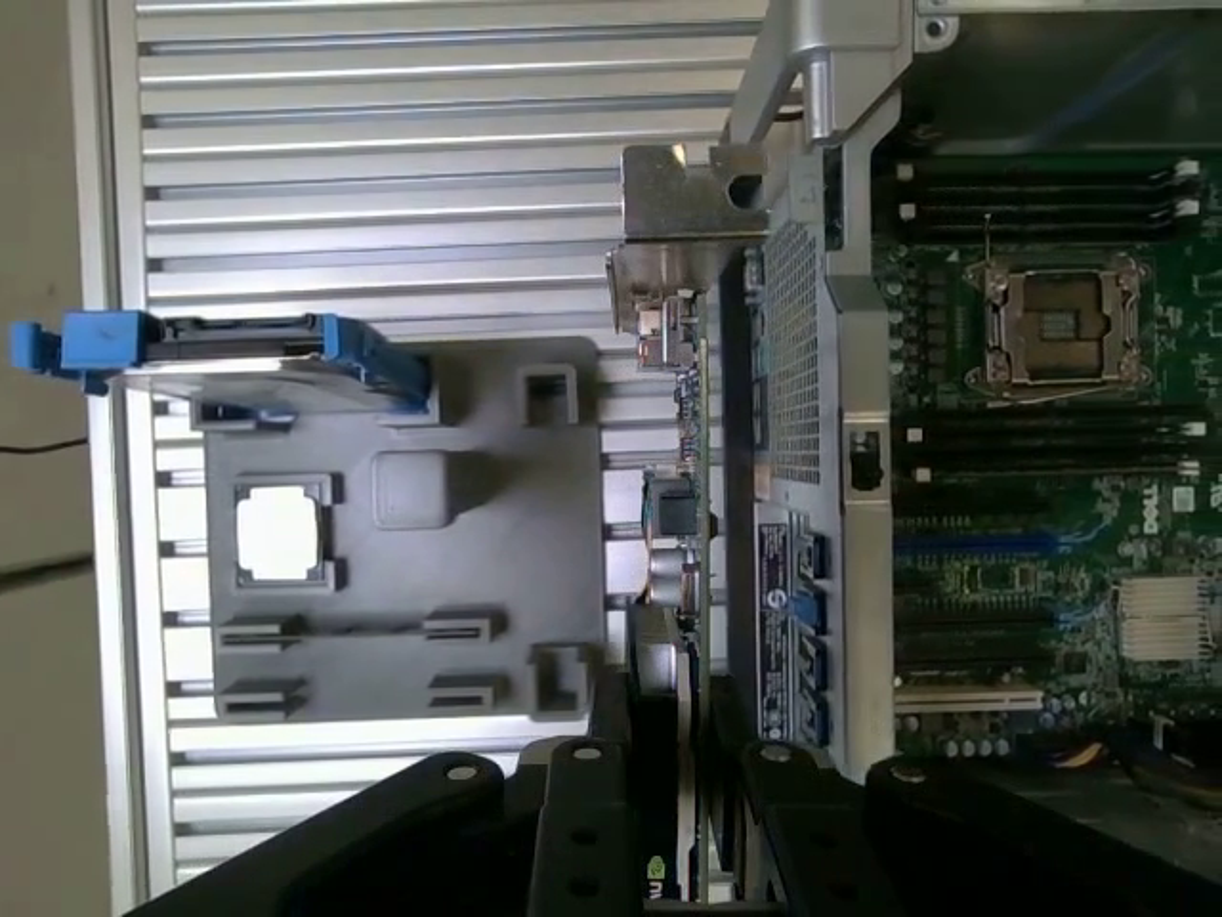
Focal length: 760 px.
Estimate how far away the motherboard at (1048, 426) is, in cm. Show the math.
Actual size ≈ 31.7 cm
Endpoints: (1048, 157), (1048, 761)
Size in the image = 761 - 157 = 604 px
Distance from the camera = focal length · actual size / size in the image = 760 · 31.7 / 604 = 39.9 cm
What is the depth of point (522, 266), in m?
0.419
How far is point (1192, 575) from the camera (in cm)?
40.3
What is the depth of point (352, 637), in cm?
41.4
